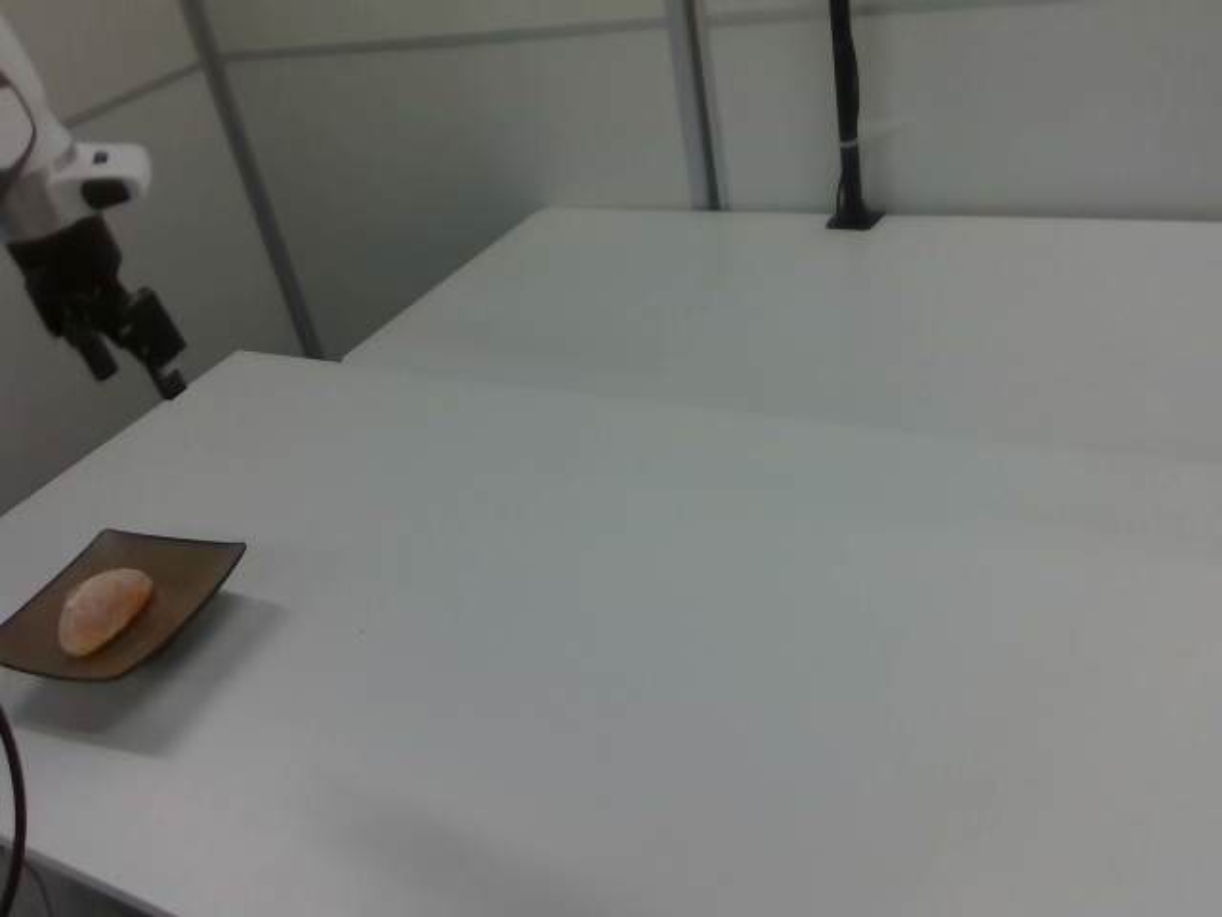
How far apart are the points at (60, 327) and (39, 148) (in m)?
0.202
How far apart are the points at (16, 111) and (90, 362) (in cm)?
27.4
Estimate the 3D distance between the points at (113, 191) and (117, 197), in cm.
0.5
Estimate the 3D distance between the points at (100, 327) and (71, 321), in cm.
3.5
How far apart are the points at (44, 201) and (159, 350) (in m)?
0.139
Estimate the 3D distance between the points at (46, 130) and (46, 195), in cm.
4.7
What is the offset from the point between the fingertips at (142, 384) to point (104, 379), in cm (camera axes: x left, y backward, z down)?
4.1, -1.7, -0.6
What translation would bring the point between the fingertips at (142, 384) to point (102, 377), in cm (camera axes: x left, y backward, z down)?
4.2, -1.5, -0.8
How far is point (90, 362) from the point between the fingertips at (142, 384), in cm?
5.0
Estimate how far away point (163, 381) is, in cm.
97.0
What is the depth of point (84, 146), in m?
0.896
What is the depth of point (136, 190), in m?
0.880
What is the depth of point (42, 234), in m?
0.884
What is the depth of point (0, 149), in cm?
77.3
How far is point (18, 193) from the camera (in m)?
0.848
